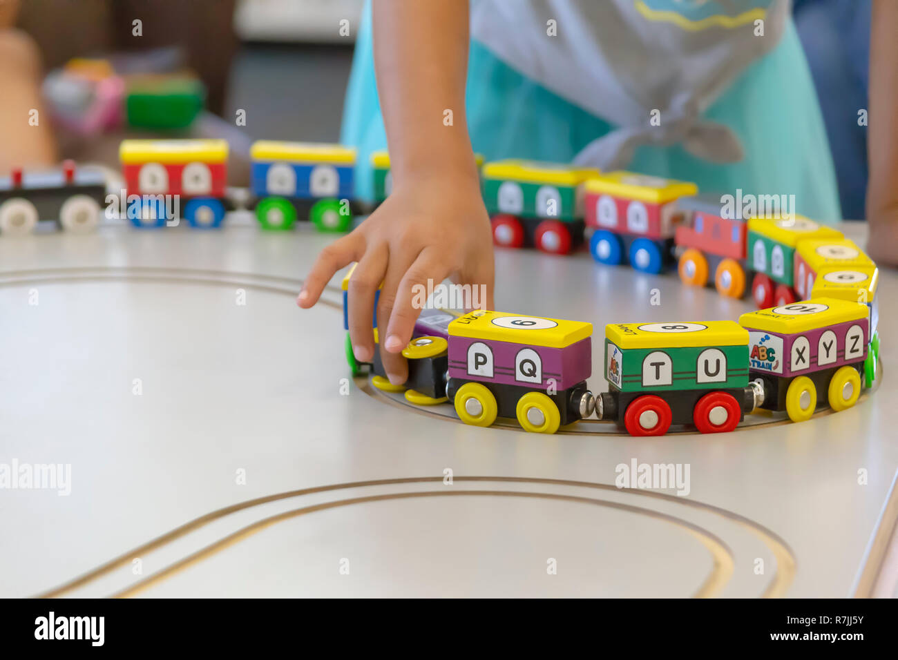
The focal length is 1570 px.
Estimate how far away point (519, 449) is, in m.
0.755
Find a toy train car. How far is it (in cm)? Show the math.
Location: (676, 376)
Edges: (606, 378), (748, 375)
Apparent size = sqrt((748 - 606)**2 + (378 - 375)**2) = 142 px
Actual size ~ 7.0 cm
Depth = focal length * actual size / apparent size = 1570 * 7.0 / 142 = 77.4 cm
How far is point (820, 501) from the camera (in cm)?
69.3
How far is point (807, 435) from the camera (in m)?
0.771
